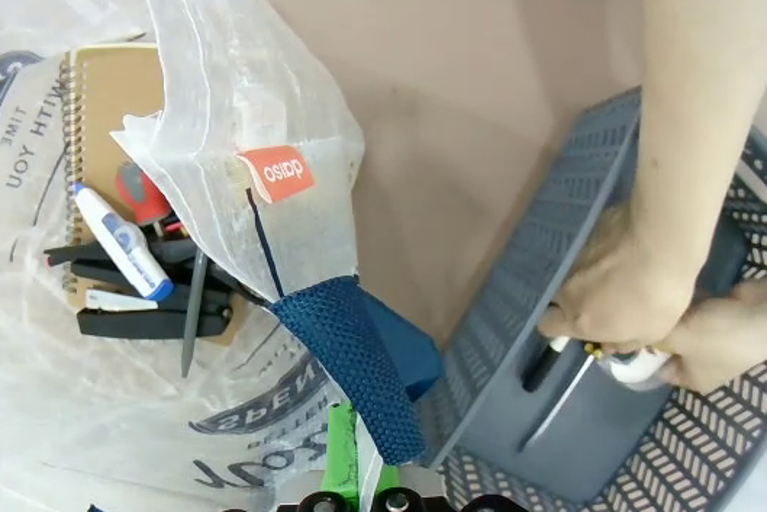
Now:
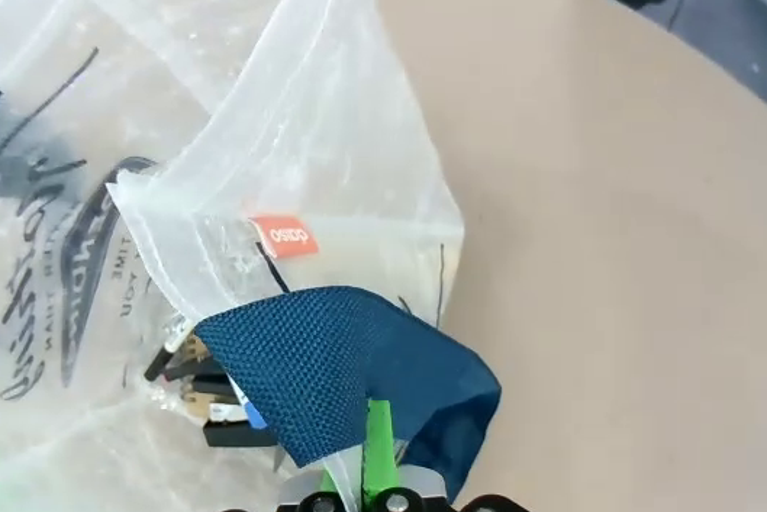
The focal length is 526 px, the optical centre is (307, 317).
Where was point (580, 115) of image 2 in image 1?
out of view
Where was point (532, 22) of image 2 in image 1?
out of view
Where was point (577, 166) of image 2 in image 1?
[509, 45]
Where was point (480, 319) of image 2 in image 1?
[402, 191]
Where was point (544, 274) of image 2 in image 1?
[471, 149]
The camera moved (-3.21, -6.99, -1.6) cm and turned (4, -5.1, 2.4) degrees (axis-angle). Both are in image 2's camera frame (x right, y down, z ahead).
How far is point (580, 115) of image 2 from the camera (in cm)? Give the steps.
In image 1: out of view, so can't triangulate
Depth ≈ 33.5 cm
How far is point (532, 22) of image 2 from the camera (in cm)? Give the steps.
In image 1: out of view, so can't triangulate
Depth ≈ 32.5 cm
